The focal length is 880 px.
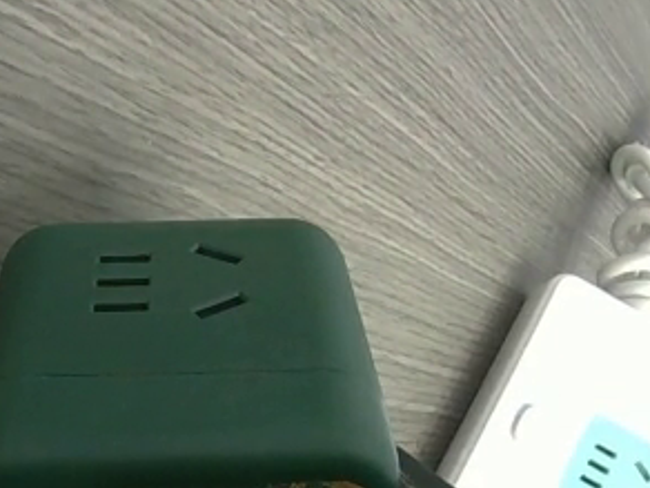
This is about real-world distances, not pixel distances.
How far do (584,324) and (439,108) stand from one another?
4.28 inches

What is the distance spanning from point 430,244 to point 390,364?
3.9cm

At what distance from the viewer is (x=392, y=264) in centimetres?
26.1

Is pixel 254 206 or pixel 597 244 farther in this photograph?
pixel 597 244

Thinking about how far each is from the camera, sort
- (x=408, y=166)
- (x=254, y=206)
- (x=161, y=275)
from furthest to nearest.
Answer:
(x=408, y=166) > (x=254, y=206) > (x=161, y=275)

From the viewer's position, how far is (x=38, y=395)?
4.07 inches

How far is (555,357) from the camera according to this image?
1.048 ft

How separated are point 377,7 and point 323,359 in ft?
0.451

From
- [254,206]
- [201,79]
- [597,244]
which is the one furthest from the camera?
[597,244]

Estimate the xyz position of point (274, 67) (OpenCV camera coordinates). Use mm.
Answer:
(-12, -39, 201)

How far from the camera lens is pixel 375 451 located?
0.340 feet

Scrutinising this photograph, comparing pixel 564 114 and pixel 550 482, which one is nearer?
pixel 550 482

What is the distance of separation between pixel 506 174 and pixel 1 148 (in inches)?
7.99

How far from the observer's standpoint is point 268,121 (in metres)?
0.203

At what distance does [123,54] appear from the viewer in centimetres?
16.5

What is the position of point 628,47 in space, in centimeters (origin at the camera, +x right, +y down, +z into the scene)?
(11.9, -7.7, 37.9)

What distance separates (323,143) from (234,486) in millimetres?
135

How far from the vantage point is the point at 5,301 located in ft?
0.393

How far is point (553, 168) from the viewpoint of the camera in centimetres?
34.3

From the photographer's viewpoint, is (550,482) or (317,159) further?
(550,482)

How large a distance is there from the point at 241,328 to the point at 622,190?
0.317 m

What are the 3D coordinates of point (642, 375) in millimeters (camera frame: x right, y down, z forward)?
(112, 47, 324)

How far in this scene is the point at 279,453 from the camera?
100mm
